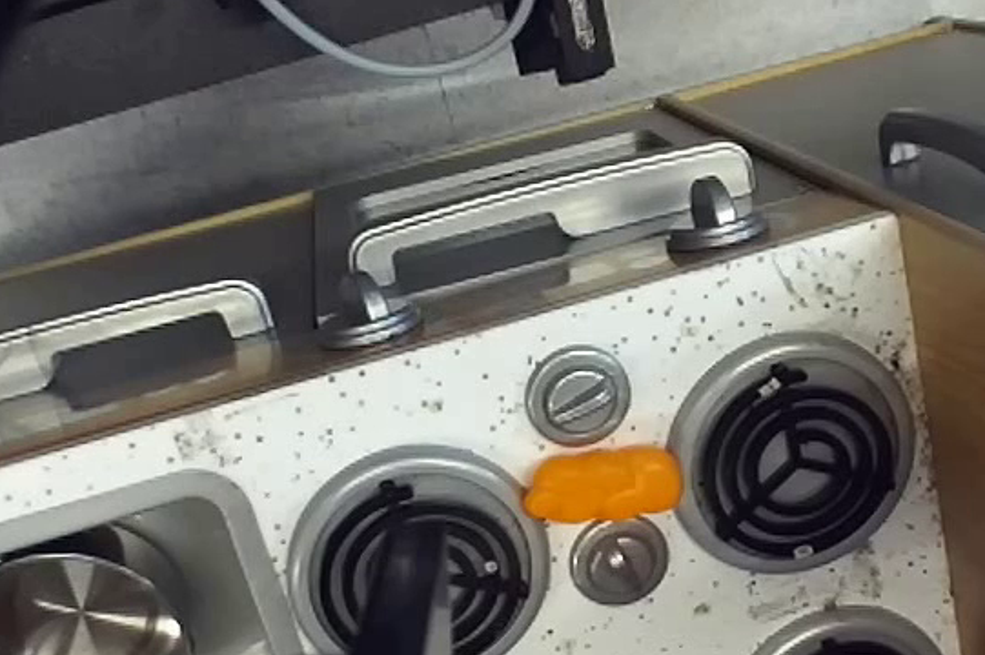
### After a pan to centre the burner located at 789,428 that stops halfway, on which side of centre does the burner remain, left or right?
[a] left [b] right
b

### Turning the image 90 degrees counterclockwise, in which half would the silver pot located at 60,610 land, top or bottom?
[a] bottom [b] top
a

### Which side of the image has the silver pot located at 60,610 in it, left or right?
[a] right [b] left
b

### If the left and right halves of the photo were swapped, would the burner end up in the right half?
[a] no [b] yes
a

